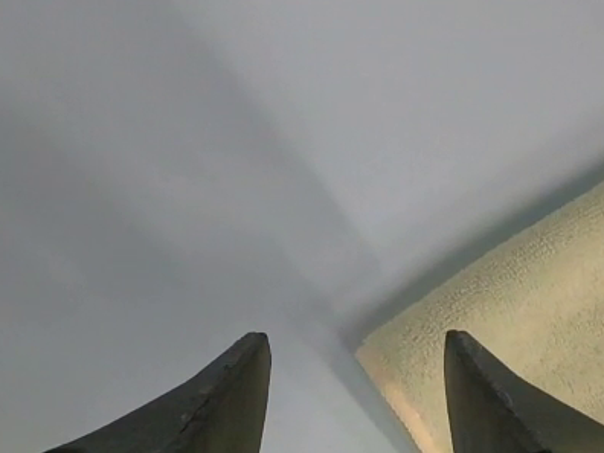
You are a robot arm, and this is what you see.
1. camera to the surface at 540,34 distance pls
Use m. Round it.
0.18
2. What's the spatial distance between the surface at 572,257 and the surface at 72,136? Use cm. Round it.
16
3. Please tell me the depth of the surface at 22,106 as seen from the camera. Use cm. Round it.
17
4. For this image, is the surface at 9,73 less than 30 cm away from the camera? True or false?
true
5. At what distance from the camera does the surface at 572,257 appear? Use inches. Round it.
8
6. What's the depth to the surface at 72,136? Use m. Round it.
0.17
